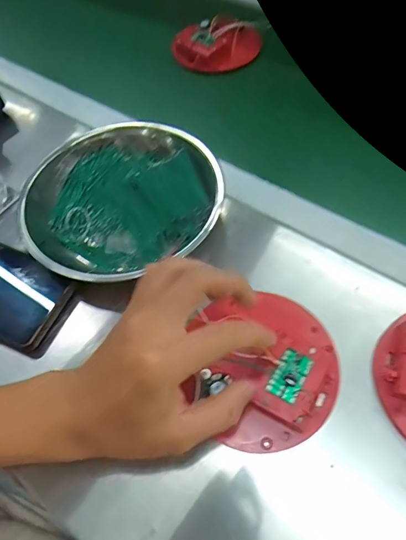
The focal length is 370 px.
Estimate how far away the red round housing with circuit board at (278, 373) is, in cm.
28.2
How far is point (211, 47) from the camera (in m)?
0.51
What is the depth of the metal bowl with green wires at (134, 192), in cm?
37.0
